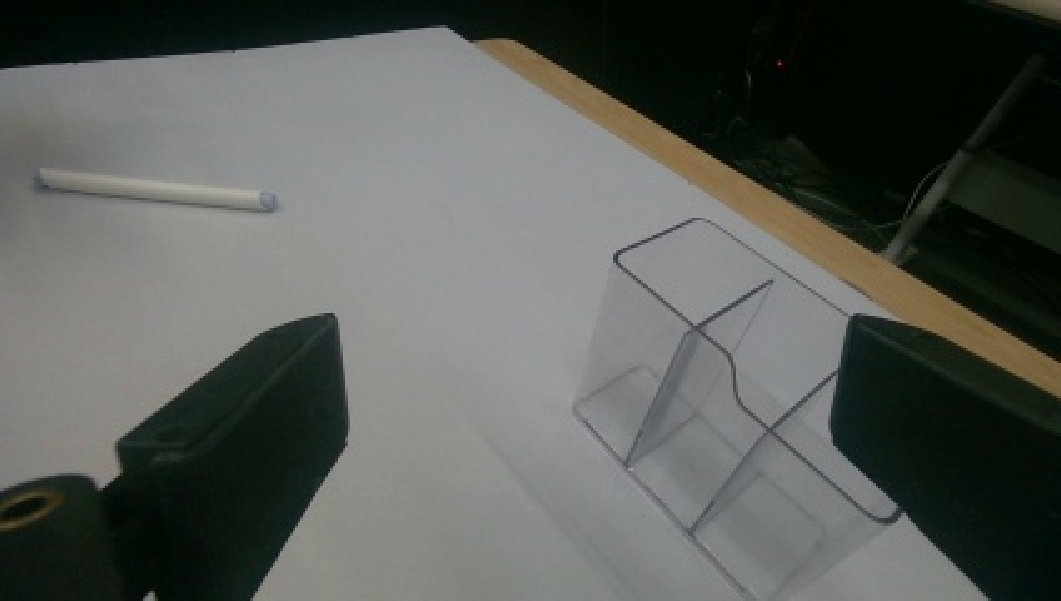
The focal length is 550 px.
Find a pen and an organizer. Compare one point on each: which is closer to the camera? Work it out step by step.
Pen: at (156, 189), depth ≈ 35.5 cm
Organizer: at (714, 401), depth ≈ 19.7 cm
Comparison: 19.7 < 35.5
Answer: organizer
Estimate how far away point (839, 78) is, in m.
1.916
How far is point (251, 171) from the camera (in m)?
0.402
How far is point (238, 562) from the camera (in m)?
0.061
